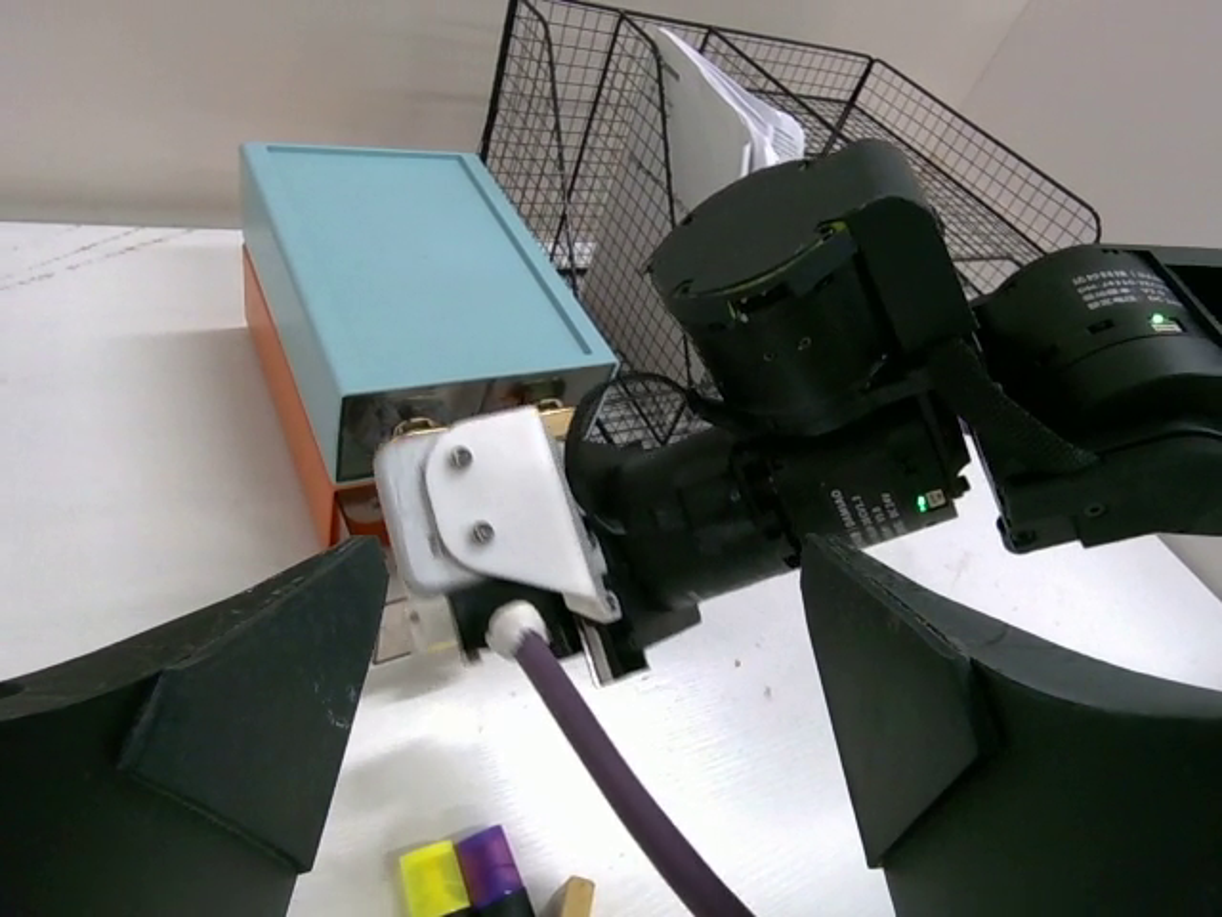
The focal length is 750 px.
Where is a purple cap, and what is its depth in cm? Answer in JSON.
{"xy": [485, 858], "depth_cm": 36.3}
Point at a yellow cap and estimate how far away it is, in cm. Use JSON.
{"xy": [434, 889], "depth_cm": 34.8}
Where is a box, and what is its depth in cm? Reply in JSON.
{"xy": [409, 304], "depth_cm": 41.7}
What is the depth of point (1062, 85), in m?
0.808
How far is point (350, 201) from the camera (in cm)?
46.4
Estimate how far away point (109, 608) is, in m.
0.399
